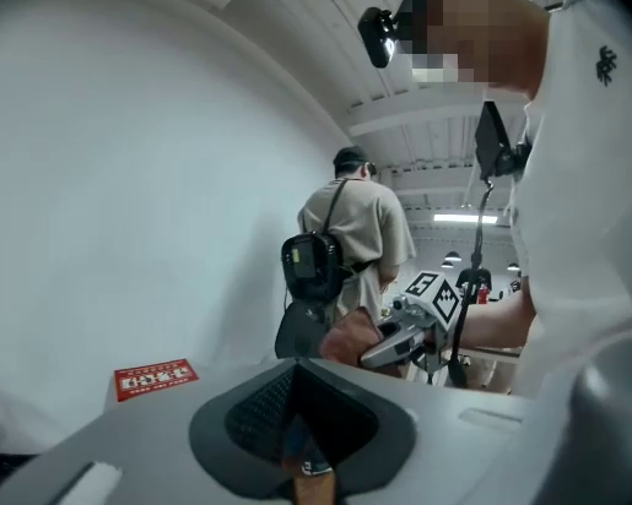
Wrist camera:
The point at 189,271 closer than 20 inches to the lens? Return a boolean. False
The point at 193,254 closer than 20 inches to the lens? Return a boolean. False
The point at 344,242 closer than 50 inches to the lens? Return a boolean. True
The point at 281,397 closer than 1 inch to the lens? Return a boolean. False
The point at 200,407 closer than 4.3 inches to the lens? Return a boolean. True
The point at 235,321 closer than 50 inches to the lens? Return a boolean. True
